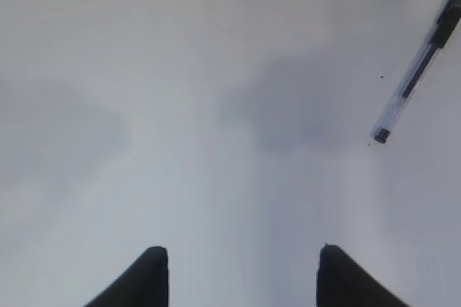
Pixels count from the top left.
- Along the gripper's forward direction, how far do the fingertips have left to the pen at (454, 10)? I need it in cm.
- About 21.6cm
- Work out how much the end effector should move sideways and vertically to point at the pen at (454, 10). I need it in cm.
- 15.7cm to the right; 7.7cm up
